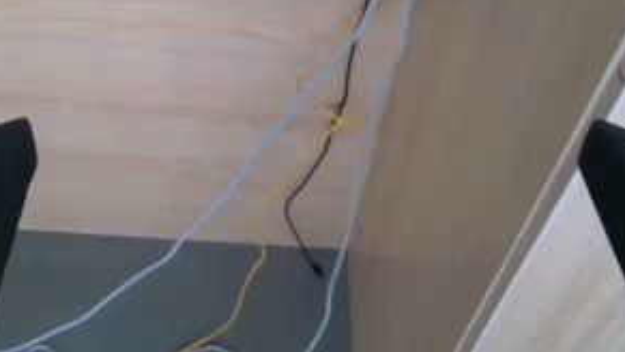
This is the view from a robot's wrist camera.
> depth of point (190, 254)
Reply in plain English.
The camera is 1.22m from point (190, 254).
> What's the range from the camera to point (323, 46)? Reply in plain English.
Estimated at 0.96m.
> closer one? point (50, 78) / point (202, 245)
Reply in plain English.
That would be point (50, 78).
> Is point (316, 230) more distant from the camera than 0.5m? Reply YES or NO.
YES
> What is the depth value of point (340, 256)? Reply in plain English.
Around 1.23m.
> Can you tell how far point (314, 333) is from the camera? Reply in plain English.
Depth: 1.15m.
